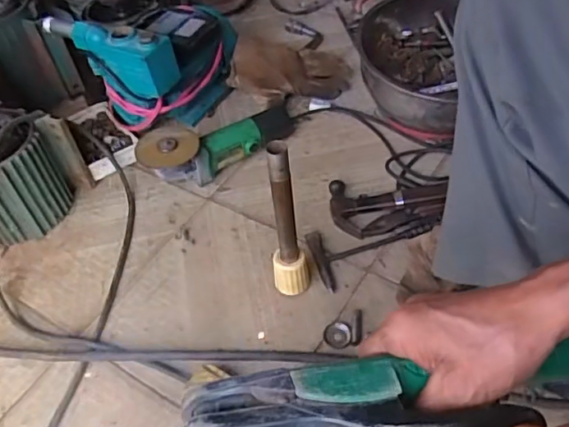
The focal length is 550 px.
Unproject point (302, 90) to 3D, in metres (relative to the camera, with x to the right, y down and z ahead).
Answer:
(0.035, -0.235, 1.063)

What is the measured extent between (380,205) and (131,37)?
463mm

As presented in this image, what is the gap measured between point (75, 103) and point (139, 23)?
28.5 centimetres

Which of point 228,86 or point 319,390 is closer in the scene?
point 319,390

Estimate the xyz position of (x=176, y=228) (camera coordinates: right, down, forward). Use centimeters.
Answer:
(-17.1, 2.4, 88.3)

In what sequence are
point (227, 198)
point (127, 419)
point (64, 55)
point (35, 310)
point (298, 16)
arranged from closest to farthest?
point (127, 419) < point (35, 310) < point (227, 198) < point (64, 55) < point (298, 16)

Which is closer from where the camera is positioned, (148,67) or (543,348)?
(543,348)

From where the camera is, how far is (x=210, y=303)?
2.575 ft

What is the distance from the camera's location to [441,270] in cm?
61.6

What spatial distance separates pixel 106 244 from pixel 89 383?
0.762ft

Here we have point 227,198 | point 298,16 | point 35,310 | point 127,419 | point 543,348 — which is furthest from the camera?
point 298,16

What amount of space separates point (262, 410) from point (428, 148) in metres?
0.720

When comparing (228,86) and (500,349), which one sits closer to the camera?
(500,349)

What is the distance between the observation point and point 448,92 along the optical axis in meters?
0.904

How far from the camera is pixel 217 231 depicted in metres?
0.872

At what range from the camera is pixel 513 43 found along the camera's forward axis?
38.6 centimetres

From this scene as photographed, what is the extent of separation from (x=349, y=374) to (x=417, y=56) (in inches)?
33.22

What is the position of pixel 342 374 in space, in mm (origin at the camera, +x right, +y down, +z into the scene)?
(36, 99, 341)

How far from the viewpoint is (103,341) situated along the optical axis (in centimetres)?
75.1

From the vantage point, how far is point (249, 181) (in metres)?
0.940

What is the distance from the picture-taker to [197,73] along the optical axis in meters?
1.019

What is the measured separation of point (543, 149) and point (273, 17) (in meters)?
1.012

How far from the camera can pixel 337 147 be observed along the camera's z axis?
982 millimetres
